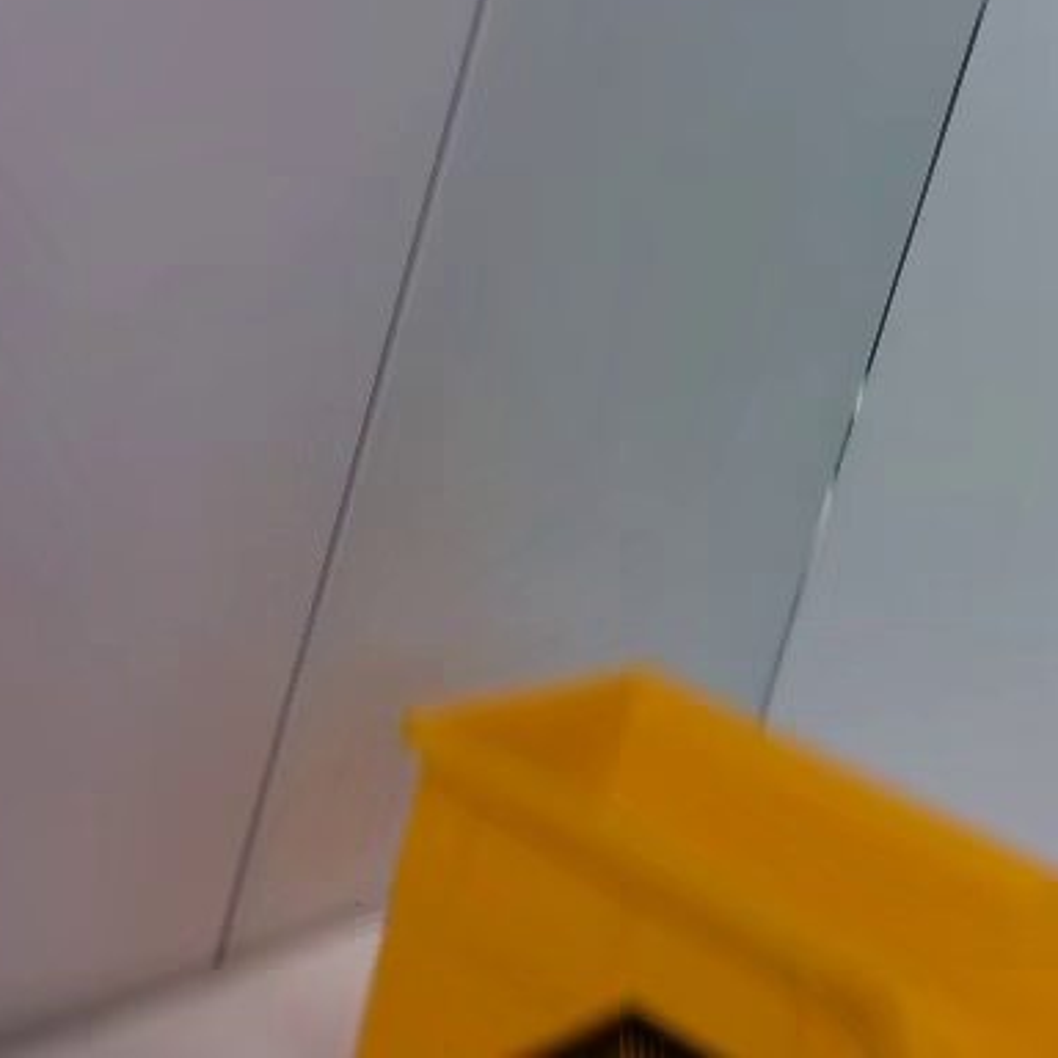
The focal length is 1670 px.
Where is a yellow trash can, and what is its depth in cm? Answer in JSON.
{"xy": [714, 894], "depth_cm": 48.3}
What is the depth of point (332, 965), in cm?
61.1
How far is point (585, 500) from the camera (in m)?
0.699
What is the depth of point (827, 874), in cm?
60.2
